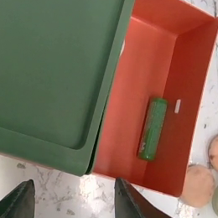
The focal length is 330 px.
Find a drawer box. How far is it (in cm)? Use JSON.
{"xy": [146, 68], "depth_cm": 37.1}
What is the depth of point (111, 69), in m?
0.197
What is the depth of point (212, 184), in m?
0.463
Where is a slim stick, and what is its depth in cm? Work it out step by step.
Location: (153, 128)
Endpoints: (145, 159), (159, 98)
Apparent size = √((159 − 145)² + (159 − 98)²) = 63 px
True size ≈ 6.8 cm
Depth = focal length × true size / apparent size = 330 × 6.8 / 63 = 35.6 cm
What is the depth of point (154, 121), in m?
0.356
